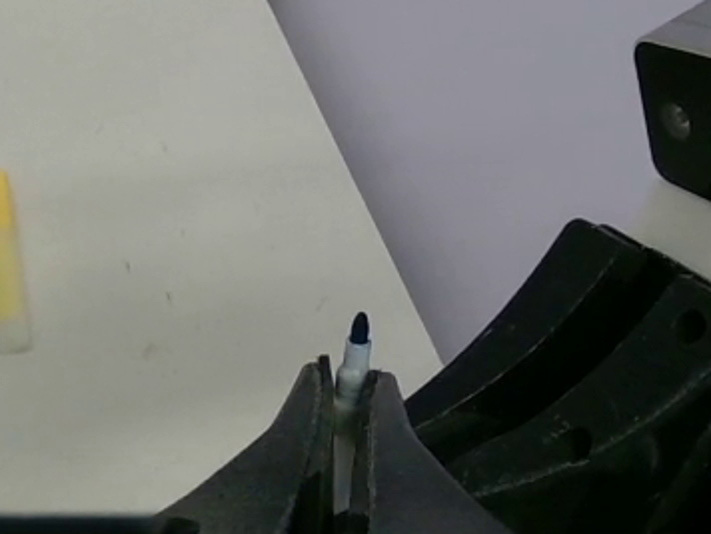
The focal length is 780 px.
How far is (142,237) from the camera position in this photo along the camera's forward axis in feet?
1.918

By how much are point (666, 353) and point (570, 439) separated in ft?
0.086

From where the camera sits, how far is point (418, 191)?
0.796m

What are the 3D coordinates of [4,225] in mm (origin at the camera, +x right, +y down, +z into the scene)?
(-219, -26, 497)

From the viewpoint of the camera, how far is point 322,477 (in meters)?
0.094

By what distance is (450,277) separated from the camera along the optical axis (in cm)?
79.0

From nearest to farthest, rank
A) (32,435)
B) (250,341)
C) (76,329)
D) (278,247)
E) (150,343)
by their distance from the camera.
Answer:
(32,435) → (76,329) → (150,343) → (250,341) → (278,247)

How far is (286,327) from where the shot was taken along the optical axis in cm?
64.5

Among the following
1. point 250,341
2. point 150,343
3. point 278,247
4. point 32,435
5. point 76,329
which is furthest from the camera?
point 278,247

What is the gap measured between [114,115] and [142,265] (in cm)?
12.8

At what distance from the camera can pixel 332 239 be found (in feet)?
2.399

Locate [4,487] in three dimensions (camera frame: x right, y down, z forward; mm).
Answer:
(-198, 124, 444)

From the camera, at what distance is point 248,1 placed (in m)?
0.802

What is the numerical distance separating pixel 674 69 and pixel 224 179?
1.737 feet

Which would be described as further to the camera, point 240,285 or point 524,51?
point 524,51

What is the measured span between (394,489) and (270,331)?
0.549 m

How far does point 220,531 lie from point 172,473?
47.0 centimetres

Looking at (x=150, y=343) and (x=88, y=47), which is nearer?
(x=150, y=343)

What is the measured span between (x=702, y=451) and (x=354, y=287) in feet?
1.885

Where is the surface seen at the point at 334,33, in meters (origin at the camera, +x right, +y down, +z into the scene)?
(-0.021, -0.243, 0.825)

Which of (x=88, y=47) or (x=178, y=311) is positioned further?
(x=88, y=47)

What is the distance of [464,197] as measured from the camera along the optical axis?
765 mm

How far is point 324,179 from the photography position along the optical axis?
763 mm
